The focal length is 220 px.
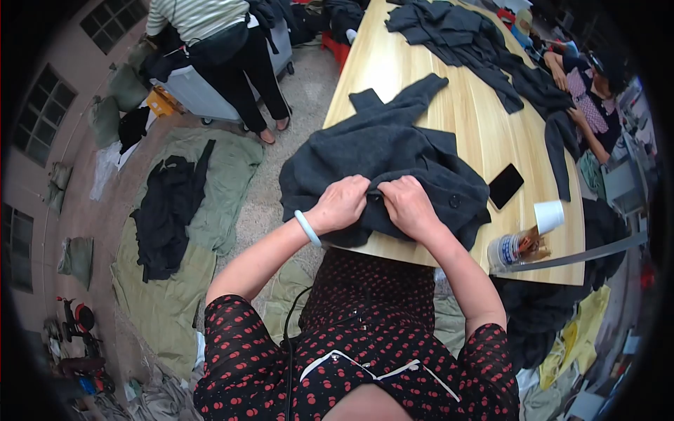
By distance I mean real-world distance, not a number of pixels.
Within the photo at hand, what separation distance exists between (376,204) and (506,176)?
1.330ft

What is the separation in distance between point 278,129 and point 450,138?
1.207 meters

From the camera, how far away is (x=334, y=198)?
0.337 meters

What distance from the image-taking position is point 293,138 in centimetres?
137.6

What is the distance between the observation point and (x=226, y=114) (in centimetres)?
120.3

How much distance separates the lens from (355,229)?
0.410 m

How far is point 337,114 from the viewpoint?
56.0cm

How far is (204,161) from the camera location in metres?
1.387

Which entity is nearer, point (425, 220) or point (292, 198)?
point (425, 220)

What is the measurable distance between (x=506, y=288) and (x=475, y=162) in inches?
33.16

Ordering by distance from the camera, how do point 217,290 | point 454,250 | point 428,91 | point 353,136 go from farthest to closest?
point 428,91, point 353,136, point 454,250, point 217,290

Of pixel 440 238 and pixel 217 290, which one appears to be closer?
pixel 217 290

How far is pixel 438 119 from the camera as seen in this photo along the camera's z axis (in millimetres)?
522

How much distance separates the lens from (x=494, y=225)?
0.434m

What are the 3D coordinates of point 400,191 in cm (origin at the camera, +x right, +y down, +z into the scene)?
(10.1, -3.8, 32.3)

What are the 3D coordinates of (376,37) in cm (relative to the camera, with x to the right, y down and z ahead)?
(16.6, -71.3, 63.9)

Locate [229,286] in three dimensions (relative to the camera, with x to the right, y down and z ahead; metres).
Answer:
(-0.148, 0.099, 0.267)

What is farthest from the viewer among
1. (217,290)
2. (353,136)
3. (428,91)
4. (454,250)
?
(428,91)

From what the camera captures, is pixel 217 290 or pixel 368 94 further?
pixel 368 94

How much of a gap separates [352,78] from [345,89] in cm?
6.2

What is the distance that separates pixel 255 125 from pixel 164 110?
158.0 centimetres

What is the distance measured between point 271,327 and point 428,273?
33.92 inches

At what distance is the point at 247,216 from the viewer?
125.9 cm
